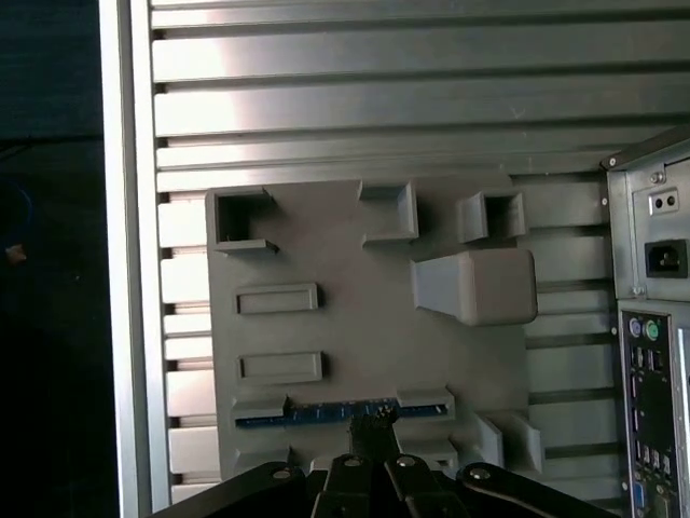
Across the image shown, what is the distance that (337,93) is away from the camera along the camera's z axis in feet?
1.01

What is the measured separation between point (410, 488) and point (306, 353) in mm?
190

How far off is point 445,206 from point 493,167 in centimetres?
4.8

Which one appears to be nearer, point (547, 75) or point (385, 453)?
point (385, 453)

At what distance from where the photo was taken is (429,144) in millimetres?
309

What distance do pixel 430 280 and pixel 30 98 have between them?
4.428 ft

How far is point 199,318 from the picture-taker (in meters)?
0.30

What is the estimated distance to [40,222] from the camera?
3.668ft

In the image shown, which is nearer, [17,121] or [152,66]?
[152,66]

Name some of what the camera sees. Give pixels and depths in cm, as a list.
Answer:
- slotted metal table (325, 65): 30.8 cm
- grey holder plate (356, 260): 29.8 cm

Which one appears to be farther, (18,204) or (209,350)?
(18,204)

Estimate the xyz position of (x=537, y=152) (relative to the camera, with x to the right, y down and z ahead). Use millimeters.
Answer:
(142, -82, 311)

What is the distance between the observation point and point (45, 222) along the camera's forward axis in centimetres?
111.8

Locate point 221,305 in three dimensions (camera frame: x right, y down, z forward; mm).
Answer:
(-84, 28, 296)

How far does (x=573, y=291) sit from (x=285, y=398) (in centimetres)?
21.9

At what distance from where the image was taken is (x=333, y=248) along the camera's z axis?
0.30 meters

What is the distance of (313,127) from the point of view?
307 millimetres

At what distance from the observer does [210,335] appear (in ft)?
0.99
